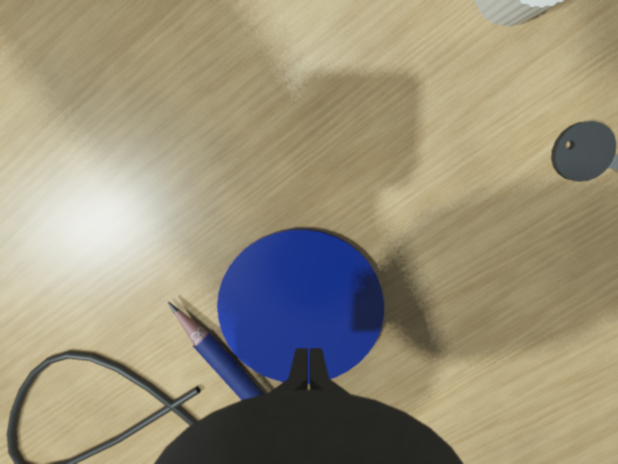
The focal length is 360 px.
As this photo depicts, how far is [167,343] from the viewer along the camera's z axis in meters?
0.194

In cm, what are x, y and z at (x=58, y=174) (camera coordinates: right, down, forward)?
(-12.0, -2.8, 17.3)

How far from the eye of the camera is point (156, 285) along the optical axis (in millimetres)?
186

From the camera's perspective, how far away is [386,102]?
0.163m

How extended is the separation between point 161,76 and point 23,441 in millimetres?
222

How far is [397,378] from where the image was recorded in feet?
0.647

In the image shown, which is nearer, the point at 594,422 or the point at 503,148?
the point at 503,148

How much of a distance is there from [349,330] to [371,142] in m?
0.094

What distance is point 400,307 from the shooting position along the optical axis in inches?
7.37

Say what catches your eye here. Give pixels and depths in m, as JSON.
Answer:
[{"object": "coaster", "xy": [300, 303], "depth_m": 0.183}, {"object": "pen", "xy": [217, 357], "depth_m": 0.184}, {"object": "key", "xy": [584, 151], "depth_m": 0.164}]

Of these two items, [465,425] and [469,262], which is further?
[465,425]

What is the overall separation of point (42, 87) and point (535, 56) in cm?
22.0

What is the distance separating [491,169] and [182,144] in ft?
0.478

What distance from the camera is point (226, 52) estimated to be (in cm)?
15.9

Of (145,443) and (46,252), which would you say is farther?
(145,443)

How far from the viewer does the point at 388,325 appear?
7.47 inches

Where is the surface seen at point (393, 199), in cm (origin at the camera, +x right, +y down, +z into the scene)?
(4.1, -1.6, 17.4)

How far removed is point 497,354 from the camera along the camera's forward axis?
0.193 meters
